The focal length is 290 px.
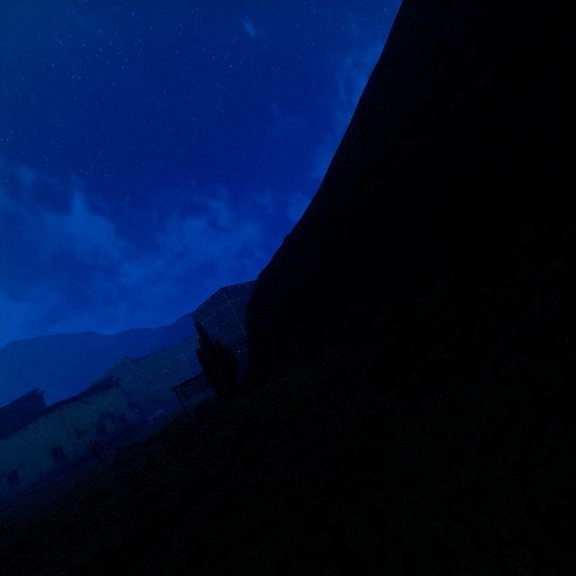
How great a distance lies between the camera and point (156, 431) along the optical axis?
22.4 metres

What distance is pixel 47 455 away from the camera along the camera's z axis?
104 ft

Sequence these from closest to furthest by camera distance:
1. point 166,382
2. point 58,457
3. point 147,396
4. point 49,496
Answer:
1. point 49,496
2. point 58,457
3. point 147,396
4. point 166,382

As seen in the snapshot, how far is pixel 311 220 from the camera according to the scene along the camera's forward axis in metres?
15.5

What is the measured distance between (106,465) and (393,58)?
26826 millimetres

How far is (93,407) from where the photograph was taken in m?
36.1

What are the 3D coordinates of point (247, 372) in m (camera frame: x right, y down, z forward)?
(-2.27, 4.67, 15.99)

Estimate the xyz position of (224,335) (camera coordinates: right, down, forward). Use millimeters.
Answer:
(-8840, 6583, 40125)

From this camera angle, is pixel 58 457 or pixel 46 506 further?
pixel 58 457

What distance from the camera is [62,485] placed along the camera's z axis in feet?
67.3

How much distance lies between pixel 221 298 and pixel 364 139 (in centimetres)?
2953

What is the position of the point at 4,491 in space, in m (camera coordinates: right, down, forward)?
(-31.24, 22.50, 31.78)

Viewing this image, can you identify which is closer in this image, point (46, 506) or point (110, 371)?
point (46, 506)

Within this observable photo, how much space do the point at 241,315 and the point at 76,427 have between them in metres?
22.4

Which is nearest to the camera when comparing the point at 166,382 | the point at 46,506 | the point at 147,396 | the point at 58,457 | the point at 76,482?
the point at 46,506

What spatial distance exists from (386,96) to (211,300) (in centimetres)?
3296

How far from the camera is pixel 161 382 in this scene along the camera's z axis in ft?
185

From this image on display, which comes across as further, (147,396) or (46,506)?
(147,396)

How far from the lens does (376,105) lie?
13578 millimetres

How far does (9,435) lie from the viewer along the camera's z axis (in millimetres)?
32312

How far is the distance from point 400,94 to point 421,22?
7.83 ft

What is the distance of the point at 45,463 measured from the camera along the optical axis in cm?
3159

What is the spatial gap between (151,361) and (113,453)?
114ft
